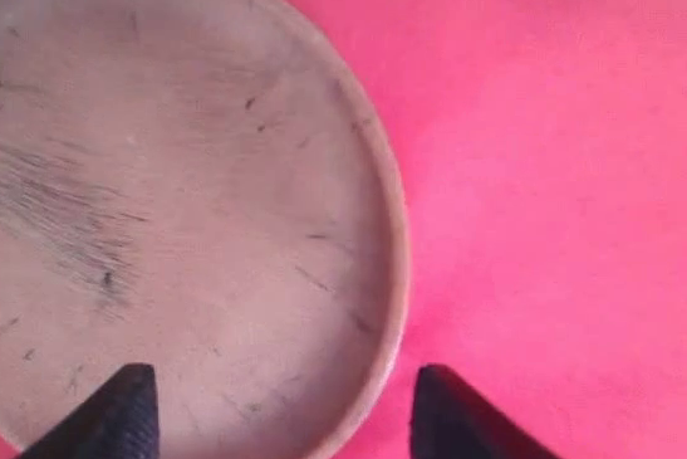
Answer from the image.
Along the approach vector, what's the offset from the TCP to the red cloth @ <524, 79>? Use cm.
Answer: 4.0cm or so.
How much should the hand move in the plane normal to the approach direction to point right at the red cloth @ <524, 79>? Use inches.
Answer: Move the gripper 2.1in right and 2.3in up.
